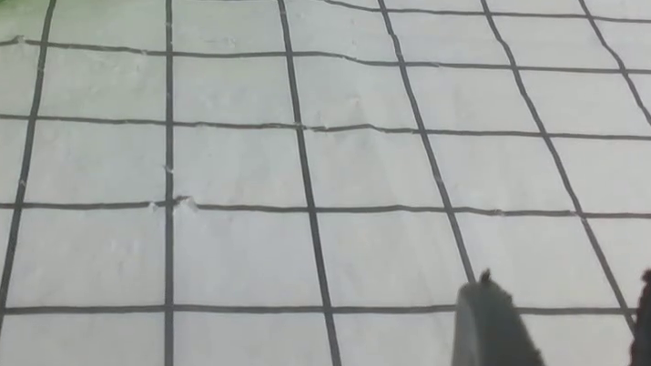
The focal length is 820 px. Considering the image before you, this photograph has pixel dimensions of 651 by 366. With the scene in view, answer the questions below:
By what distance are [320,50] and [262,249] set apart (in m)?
0.105

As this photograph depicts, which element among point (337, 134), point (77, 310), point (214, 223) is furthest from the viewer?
point (337, 134)

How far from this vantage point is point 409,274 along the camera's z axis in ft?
0.861

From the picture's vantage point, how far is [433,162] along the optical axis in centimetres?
29.8

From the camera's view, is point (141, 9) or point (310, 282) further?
point (141, 9)

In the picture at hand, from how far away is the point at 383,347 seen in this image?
243mm

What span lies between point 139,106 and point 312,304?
100mm

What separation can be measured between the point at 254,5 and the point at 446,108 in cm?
9.3

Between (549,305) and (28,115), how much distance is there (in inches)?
7.22

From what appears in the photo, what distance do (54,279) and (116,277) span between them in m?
0.018

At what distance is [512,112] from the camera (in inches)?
12.71

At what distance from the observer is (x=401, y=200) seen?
28.3 cm

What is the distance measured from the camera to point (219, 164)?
0.280 metres

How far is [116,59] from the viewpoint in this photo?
308 mm

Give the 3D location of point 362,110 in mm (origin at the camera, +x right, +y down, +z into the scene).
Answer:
(14, -27, 310)

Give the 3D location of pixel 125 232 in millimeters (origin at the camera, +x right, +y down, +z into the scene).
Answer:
(-62, 16, 254)

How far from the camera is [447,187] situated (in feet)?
0.953

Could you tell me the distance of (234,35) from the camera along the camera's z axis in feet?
1.078

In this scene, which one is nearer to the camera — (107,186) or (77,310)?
(77,310)

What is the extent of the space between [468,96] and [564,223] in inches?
2.57

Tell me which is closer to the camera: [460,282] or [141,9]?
[460,282]

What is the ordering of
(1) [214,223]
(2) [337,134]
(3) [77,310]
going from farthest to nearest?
(2) [337,134] > (1) [214,223] > (3) [77,310]

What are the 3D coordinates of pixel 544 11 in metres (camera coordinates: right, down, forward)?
(0.097, -0.076, 0.374)
